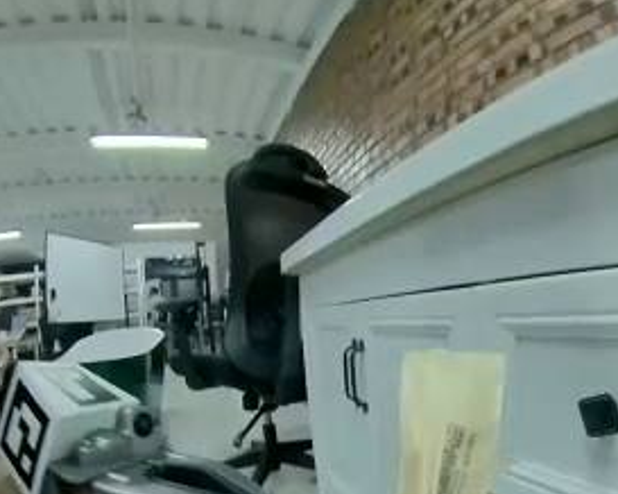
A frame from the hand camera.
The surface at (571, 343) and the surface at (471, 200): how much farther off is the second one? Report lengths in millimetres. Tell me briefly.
The gap is 124 millimeters.
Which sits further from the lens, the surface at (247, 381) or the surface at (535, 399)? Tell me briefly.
I think the surface at (247, 381).
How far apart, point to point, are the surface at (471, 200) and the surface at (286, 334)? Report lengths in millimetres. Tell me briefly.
About 844 millimeters, straight-line.
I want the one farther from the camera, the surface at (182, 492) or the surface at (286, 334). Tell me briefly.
The surface at (286, 334) is further.
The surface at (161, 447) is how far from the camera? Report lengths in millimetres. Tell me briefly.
I'd say 233 millimeters.
